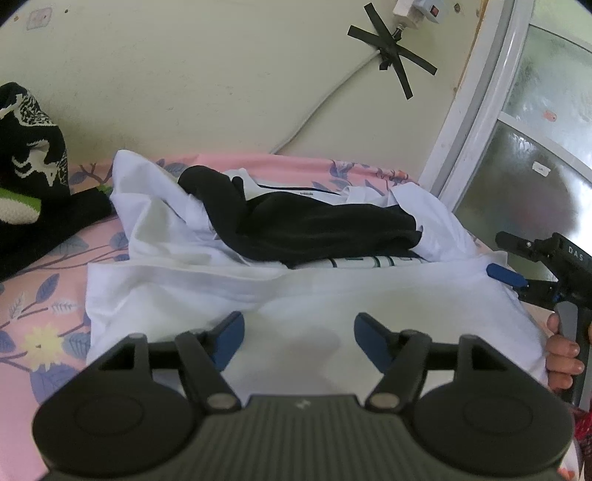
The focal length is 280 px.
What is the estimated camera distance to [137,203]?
0.193 m

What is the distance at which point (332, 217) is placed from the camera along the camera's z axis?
264mm

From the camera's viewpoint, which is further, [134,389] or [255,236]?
[255,236]

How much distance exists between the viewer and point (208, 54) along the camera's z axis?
25.6 centimetres

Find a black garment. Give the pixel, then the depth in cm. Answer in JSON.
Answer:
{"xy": [296, 225], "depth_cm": 24.0}

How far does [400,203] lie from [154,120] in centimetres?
33.5

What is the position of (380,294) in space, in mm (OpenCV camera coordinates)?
(64, 34, 218)

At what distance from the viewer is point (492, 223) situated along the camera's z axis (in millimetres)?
501

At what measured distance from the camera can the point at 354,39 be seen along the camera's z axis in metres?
0.321

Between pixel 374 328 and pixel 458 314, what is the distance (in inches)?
6.37

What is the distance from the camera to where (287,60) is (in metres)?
0.308

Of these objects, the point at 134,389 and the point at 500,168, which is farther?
the point at 500,168

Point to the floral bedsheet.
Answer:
(44, 296)

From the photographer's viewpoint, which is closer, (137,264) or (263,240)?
(137,264)

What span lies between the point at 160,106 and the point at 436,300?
37.6 cm

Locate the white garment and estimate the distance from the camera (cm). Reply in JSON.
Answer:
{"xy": [315, 296], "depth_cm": 19.6}

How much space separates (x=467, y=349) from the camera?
3.04 inches

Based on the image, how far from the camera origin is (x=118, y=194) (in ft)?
0.638

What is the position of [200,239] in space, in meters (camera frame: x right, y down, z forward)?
(-0.079, -0.011, 0.204)

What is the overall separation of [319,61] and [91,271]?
381mm
